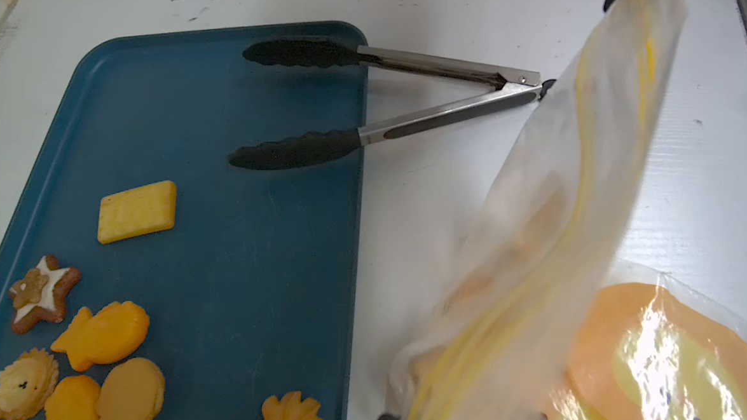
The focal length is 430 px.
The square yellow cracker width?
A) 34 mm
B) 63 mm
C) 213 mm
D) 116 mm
A
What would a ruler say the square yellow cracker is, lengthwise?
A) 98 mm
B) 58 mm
B
